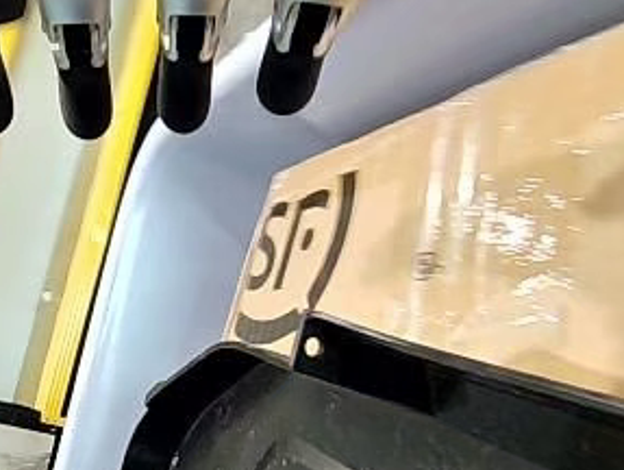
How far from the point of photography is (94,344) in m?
0.34

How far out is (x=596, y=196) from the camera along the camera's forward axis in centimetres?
16.6

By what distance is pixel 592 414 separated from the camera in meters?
0.16

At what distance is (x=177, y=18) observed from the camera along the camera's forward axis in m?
0.15

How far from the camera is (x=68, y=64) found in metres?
0.16

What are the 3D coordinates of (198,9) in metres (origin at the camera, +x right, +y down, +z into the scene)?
(-0.024, -0.049, 0.148)

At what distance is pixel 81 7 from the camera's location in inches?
5.50

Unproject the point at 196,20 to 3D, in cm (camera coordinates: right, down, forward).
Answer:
(-2.5, -4.8, 15.2)

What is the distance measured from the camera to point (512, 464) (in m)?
0.17

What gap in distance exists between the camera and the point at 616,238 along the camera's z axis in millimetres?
160

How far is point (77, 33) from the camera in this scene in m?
0.15
